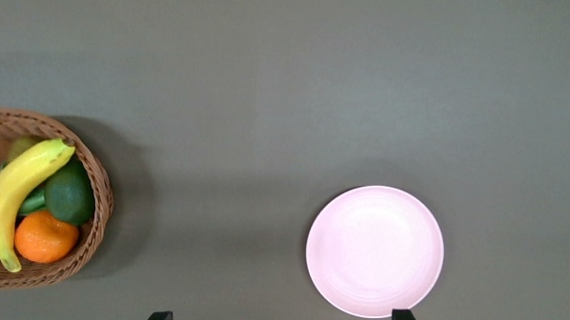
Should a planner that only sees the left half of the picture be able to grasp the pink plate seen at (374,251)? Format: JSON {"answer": "no"}
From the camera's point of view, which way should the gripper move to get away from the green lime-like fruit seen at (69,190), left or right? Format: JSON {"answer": "right"}
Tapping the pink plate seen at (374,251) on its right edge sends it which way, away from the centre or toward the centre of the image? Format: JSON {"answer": "toward the centre"}
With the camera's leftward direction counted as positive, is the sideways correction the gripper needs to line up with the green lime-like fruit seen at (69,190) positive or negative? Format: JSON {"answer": "positive"}
